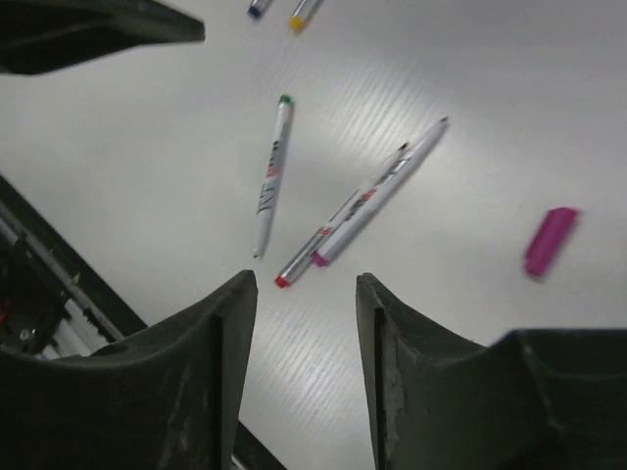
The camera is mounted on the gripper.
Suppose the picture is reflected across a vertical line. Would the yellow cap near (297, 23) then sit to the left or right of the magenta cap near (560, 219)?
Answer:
right
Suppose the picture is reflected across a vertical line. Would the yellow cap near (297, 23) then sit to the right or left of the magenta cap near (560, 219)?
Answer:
right
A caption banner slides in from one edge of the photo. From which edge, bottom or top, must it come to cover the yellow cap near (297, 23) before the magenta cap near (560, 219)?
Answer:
top
